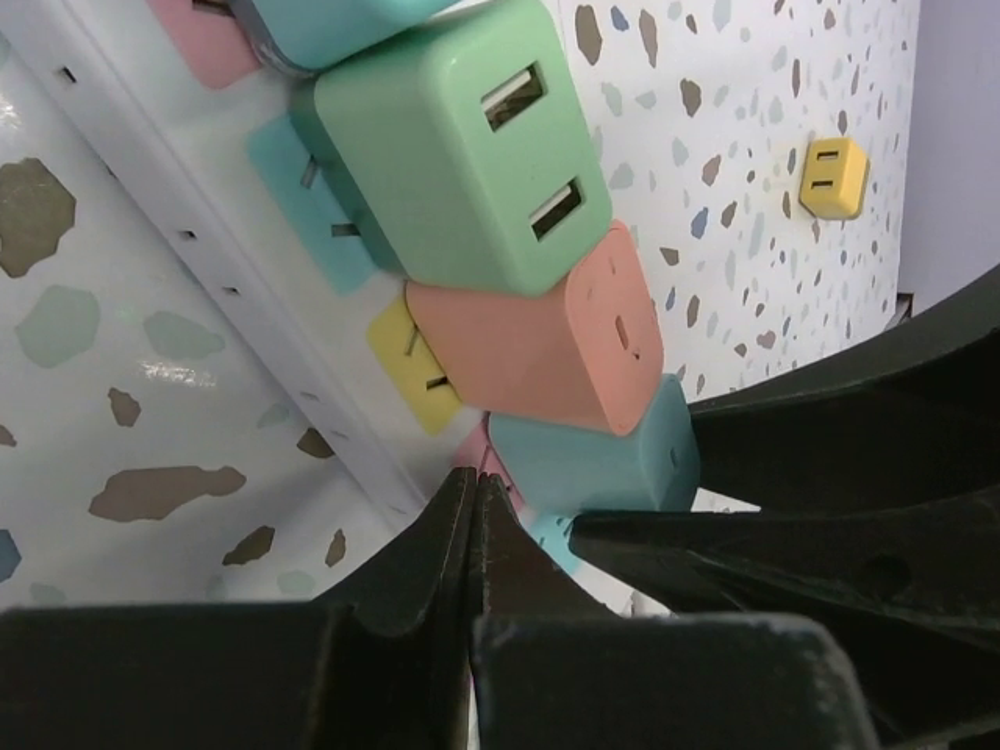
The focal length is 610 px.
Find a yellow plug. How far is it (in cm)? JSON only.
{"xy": [832, 175], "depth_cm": 36.9}
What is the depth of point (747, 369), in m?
0.366
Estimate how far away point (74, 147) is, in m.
0.111
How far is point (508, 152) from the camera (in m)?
0.087
